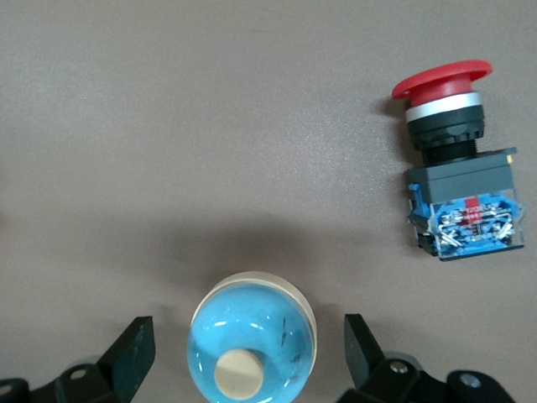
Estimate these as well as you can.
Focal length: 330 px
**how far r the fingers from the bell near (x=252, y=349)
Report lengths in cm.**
3

